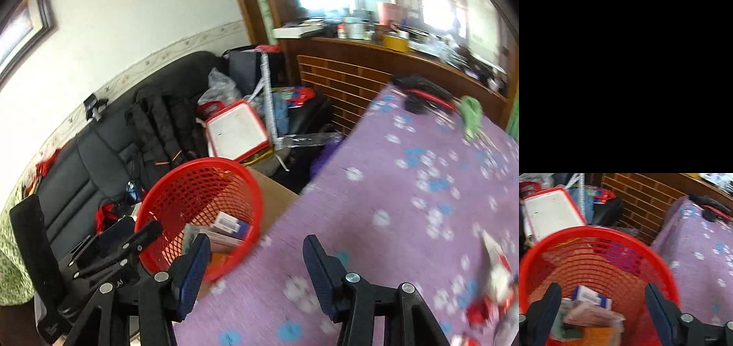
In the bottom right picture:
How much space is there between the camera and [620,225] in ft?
3.818

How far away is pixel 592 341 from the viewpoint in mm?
240

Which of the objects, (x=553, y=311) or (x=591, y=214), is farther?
(x=591, y=214)

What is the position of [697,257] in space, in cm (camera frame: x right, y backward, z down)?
(16.5, -35.2, -0.1)

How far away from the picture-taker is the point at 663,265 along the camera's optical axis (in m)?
0.248

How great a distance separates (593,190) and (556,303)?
3.200ft

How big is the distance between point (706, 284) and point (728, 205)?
74.4cm

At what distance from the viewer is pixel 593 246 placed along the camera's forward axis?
0.910 ft

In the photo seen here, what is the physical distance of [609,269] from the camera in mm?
299

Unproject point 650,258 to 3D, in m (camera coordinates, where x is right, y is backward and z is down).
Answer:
(0.039, -0.260, -0.001)

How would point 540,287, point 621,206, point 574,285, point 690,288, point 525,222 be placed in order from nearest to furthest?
point 540,287, point 690,288, point 574,285, point 525,222, point 621,206

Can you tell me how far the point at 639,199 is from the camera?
1.006 meters

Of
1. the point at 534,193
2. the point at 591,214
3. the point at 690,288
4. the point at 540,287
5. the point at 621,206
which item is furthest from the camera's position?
the point at 621,206

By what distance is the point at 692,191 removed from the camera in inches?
32.39

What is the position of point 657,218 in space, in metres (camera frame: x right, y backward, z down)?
(0.206, -1.012, -0.258)

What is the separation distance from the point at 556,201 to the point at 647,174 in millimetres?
561

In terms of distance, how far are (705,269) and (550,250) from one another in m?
0.305

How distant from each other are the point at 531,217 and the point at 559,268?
50.2 cm

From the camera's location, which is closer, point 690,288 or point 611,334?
point 611,334

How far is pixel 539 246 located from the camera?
19.0 centimetres

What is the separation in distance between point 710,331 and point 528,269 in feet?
0.603

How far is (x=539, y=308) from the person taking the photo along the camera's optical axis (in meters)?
0.083

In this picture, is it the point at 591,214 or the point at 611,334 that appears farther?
the point at 591,214
